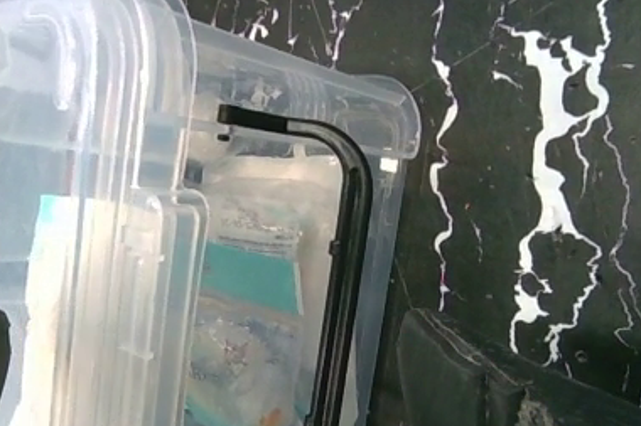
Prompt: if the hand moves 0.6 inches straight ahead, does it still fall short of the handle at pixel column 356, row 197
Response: Yep

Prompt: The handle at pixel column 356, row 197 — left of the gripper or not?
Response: Nope

